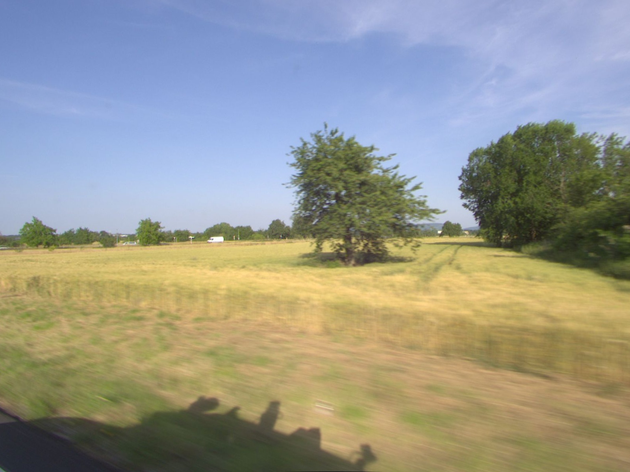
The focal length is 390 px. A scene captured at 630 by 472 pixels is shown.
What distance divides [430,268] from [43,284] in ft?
53.6

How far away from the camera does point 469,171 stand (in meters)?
53.4

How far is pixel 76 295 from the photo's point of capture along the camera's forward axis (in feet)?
40.1

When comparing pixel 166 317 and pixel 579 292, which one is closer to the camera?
pixel 166 317

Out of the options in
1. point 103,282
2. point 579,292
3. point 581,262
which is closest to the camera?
point 579,292

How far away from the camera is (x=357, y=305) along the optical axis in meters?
6.83

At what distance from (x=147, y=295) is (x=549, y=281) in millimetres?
11752

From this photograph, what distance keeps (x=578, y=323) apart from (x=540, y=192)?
46.3 meters

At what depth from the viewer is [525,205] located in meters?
44.8

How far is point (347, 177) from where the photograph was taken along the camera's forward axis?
22.9m

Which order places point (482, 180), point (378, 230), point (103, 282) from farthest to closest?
point (482, 180) > point (378, 230) > point (103, 282)

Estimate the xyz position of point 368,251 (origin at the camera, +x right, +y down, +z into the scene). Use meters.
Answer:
(3.75, 1.02, 26.79)

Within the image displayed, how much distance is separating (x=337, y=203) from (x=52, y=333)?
18586mm

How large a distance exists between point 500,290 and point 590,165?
33104 mm

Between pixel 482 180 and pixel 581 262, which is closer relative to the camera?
pixel 581 262

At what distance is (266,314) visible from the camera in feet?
26.0

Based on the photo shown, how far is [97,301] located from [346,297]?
23.8 ft

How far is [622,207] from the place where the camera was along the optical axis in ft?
73.3

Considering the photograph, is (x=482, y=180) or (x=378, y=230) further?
(x=482, y=180)

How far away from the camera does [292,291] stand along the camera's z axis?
28.3ft

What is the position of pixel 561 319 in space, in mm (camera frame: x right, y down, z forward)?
(3839, 1247, 5828)

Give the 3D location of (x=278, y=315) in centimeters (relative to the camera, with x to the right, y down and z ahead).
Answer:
(-74, 160, 806)

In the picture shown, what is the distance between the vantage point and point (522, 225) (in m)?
46.0
